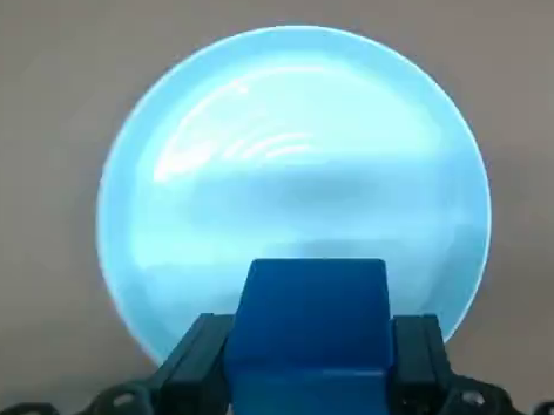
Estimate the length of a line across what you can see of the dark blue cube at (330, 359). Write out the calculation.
Physical size ≈ 4.3 cm
Edge pixels: (224, 359), (392, 359)
Size in the image = 392 - 224 = 168 px
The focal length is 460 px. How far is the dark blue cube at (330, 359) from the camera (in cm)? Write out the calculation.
Distance from the camera = focal length * physical size / size in the image = 460 * 4.3 / 168 = 11.8 cm
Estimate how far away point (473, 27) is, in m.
0.243
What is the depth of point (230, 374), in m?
0.115
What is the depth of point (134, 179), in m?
0.210
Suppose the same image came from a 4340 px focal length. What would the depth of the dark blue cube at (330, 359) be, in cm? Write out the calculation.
Distance from the camera = focal length * physical size / size in the image = 4340 * 4.3 / 168 = 111.1 cm
